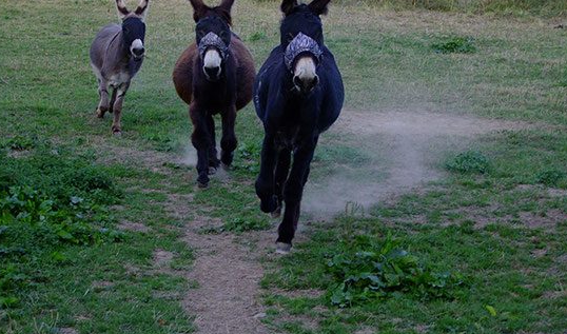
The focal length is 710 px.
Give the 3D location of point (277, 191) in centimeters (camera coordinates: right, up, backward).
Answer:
(-5, -22, -635)

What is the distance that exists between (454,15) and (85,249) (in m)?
14.4

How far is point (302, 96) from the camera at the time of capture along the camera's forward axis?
17.8 feet

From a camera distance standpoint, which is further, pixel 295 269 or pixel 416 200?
pixel 416 200

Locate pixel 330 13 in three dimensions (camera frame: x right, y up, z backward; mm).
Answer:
(1165, 3829, -17824)

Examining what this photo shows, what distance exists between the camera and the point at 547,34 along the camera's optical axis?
15563 millimetres

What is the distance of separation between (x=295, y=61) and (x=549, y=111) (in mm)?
6395

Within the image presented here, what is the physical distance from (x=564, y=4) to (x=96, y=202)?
1475 centimetres

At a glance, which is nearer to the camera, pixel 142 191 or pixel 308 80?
pixel 308 80

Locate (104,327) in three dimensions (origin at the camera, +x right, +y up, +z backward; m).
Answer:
(-1.05, -0.95, -4.17)

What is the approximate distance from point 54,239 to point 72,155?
9.02 feet

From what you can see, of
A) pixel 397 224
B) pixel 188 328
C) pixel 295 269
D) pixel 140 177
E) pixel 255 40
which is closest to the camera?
pixel 188 328

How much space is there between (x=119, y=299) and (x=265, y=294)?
3.21 ft

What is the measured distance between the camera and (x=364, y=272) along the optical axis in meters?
4.94

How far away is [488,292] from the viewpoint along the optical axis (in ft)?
16.0

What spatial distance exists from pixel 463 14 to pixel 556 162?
414 inches

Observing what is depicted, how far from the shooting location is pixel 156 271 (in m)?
5.19

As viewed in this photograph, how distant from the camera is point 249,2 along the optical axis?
63.3ft

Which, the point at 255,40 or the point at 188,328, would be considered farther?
the point at 255,40

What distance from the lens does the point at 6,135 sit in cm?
873

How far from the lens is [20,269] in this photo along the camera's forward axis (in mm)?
4814

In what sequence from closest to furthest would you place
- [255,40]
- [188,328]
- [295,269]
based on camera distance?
[188,328], [295,269], [255,40]

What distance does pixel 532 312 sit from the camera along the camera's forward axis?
14.8 ft
